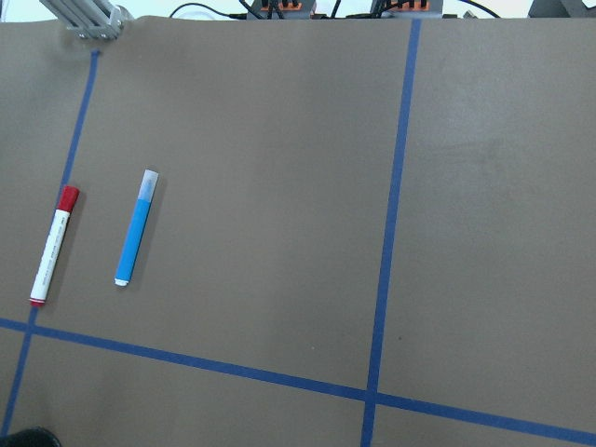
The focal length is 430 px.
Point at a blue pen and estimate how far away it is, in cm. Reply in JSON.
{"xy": [150, 179], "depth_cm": 51.8}
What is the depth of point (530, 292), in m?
0.397
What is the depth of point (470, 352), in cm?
39.7
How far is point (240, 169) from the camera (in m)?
0.500
